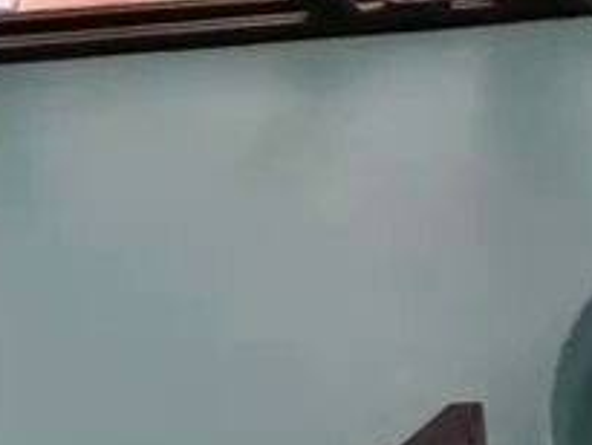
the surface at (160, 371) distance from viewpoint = 13.3 in
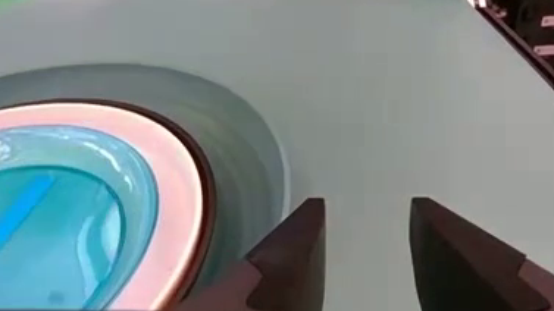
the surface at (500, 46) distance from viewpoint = 15.1 in
